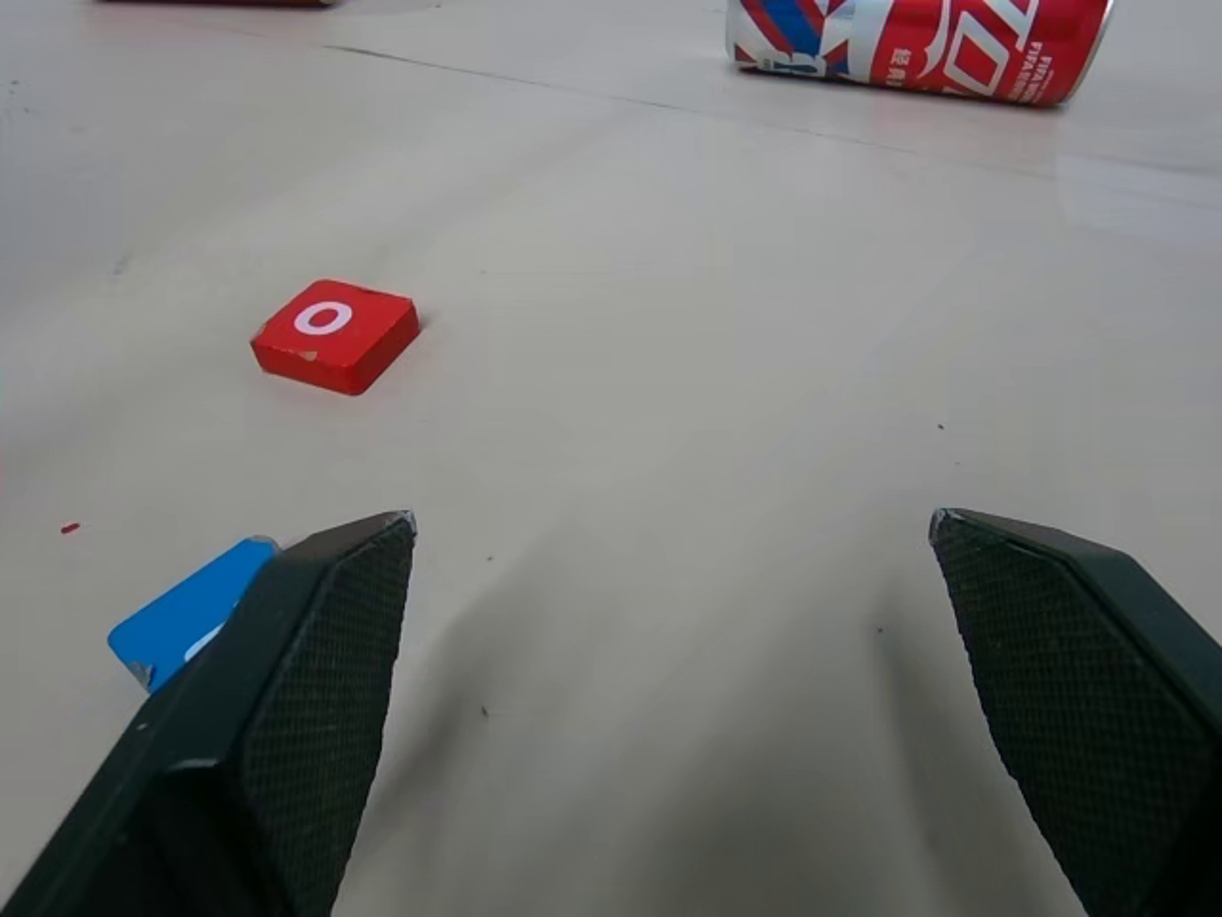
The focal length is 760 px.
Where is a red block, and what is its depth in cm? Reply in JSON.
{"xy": [340, 333], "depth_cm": 17.7}
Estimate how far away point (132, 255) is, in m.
0.219
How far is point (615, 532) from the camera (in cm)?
13.9
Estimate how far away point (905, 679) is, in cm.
11.4
